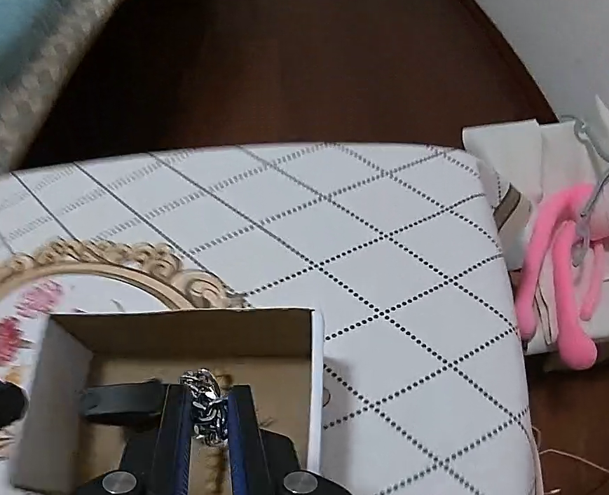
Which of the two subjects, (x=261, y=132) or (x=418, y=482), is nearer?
(x=418, y=482)

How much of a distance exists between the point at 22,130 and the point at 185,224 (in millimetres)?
403

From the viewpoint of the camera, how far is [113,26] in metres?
1.532

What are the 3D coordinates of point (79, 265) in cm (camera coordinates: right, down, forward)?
(-20.0, 1.4, 35.1)

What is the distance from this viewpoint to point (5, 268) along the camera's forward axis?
1.165 feet

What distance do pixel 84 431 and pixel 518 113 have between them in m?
1.257

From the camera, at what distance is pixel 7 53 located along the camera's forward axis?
490 millimetres

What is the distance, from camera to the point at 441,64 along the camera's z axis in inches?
48.00

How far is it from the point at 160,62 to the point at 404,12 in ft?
2.956

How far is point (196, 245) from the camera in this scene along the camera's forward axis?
0.355m

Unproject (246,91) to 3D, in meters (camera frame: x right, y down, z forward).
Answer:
(-0.149, -0.446, 1.176)

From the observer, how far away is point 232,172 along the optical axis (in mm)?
396

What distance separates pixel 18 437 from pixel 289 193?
11.26 inches

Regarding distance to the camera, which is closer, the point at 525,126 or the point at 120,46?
the point at 525,126

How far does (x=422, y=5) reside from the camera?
145.2 centimetres

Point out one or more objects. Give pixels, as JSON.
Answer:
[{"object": "black band", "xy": [119, 399]}, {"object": "chunky silver chain", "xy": [207, 406]}]

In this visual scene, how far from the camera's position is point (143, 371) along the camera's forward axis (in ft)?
0.961
